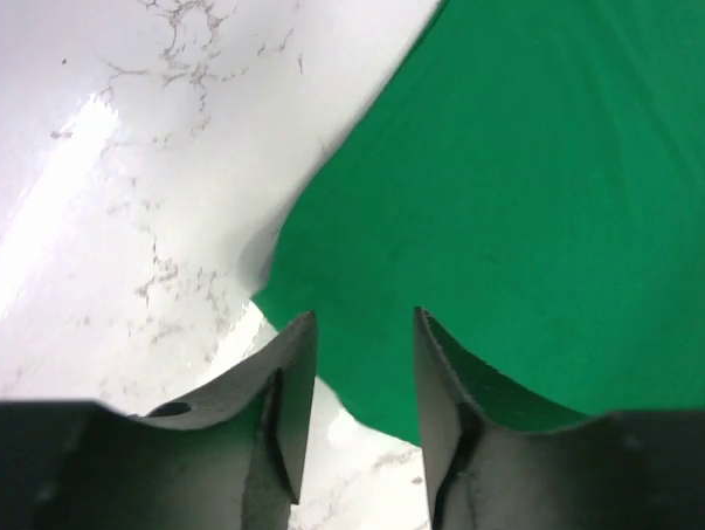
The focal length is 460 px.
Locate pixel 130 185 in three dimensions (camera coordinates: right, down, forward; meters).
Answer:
(-0.110, -0.040, 0.230)

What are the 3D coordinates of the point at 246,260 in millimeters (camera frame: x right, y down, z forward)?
(-61, -3, 264)

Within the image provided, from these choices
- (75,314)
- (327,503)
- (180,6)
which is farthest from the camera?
(327,503)

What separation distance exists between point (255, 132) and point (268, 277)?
82 millimetres

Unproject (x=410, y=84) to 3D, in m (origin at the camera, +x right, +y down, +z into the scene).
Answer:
(0.035, -0.107, 0.269)

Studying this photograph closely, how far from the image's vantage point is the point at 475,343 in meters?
0.347

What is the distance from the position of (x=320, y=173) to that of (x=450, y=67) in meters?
0.104

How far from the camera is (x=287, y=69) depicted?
0.241m

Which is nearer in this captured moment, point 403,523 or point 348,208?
point 348,208

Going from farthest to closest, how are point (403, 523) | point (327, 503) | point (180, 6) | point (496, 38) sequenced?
point (403, 523) → point (327, 503) → point (496, 38) → point (180, 6)

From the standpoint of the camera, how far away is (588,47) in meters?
0.310

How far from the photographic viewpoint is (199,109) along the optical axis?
23.1 centimetres

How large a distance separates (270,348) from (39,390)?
0.204 meters

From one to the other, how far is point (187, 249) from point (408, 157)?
0.140 metres

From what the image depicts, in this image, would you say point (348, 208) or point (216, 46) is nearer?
point (216, 46)

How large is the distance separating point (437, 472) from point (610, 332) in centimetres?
38.0

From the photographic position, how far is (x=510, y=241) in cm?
33.1

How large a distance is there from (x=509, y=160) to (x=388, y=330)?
14.3 cm

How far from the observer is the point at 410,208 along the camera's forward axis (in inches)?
11.49

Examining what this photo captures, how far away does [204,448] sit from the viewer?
5.0 cm

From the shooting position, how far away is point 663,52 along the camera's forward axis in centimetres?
33.6

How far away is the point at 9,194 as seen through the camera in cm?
21.3

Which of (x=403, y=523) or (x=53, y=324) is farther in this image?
(x=403, y=523)
